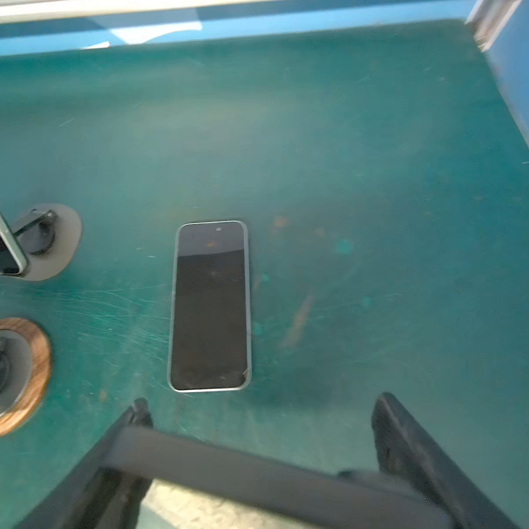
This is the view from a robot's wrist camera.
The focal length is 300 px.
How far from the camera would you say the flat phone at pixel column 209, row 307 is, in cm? It's 27.8 cm away.
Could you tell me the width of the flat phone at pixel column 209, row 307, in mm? 74 mm, roughly.
